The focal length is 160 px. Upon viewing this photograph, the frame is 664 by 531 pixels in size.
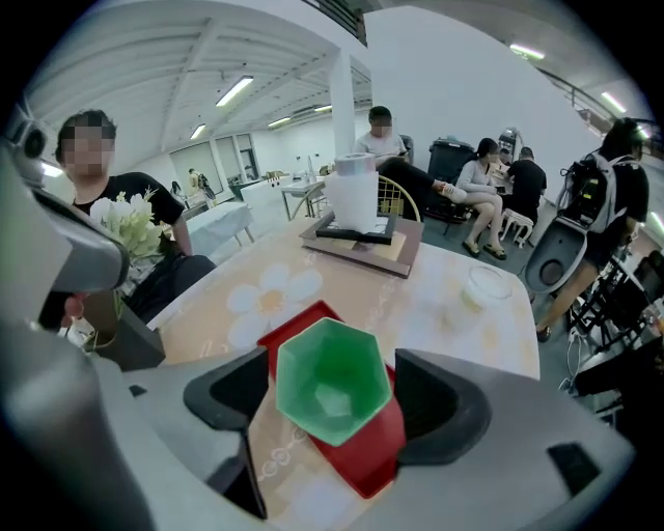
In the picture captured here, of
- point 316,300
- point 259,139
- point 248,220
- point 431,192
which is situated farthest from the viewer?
point 259,139

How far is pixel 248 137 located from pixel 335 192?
6.410 meters

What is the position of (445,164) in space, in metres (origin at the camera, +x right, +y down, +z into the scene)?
(1.399, -1.312, 1.467)

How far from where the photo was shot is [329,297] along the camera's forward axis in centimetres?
24.1

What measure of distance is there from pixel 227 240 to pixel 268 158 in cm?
481.6

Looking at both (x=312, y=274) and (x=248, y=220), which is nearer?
(x=312, y=274)

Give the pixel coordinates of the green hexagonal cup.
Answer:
(330, 374)

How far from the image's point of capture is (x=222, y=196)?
410.7 cm

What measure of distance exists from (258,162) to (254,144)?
62.3 centimetres

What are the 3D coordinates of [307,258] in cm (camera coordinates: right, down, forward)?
(-5.2, -2.4, 32.3)

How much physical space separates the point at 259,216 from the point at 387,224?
3.460m

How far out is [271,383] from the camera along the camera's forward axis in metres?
0.149

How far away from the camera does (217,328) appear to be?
21.0 centimetres

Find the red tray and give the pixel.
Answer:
(363, 456)

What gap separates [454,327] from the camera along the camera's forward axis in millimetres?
173

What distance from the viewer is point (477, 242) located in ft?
4.184

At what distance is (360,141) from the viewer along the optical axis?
4.029 ft

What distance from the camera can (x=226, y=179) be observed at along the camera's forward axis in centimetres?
412.0

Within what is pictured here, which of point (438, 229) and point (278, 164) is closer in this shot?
point (438, 229)
